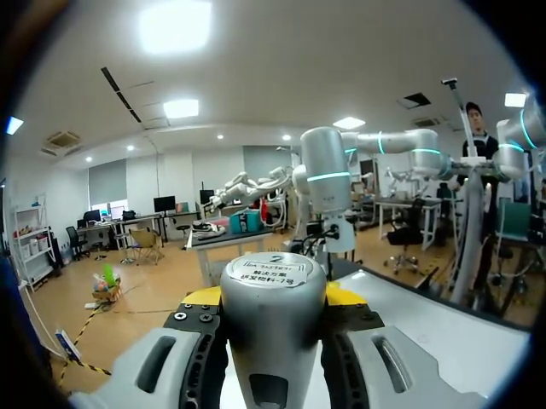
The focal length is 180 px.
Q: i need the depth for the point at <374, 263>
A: 222 cm
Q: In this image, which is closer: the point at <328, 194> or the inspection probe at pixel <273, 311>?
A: the inspection probe at pixel <273, 311>
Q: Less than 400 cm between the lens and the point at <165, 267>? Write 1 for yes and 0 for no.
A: 1
